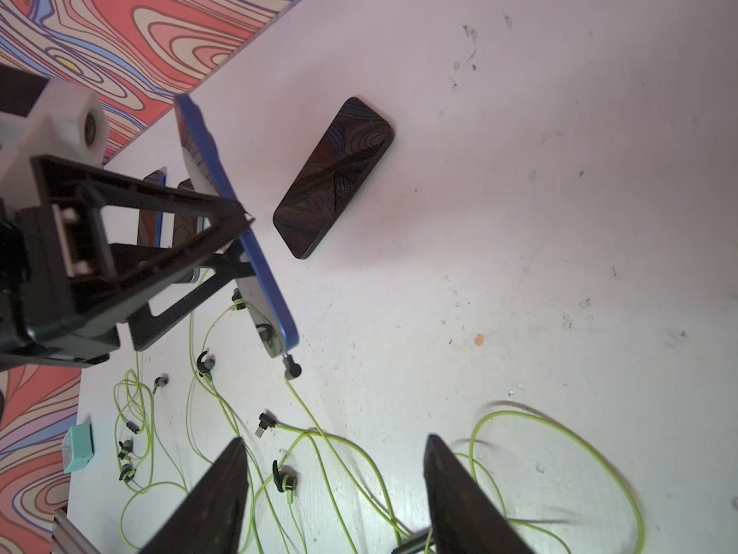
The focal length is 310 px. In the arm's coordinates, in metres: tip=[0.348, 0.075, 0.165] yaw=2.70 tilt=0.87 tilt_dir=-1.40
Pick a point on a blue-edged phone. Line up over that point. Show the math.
Blue-edged phone: at (267, 308)
Going straight down, the gripper lands at: (462, 395)
Gap right in the picture ~ -0.070 m
Gap up in the picture ~ 0.050 m
Picture right, in the arm's axes = (cos(yaw), sin(yaw)) = (cos(2.70), sin(2.70)) = (-0.904, 0.427)
Picture up, in the arm's axes = (-sin(yaw), cos(yaw)) = (-0.427, -0.904)
Move = gap right * picture right + gap up * picture up = -0.070 * (-0.904, 0.427) + 0.050 * (-0.427, -0.904) = (0.042, -0.075) m
Target = tip + move = (0.348, 0.075) + (0.042, -0.075) = (0.390, 0.000) m
Distance to move = sqrt(0.042**2 + (-0.075)**2) = 0.086 m
Lined up before moving (within 0.02 m)? 0.086 >= 0.02, so no
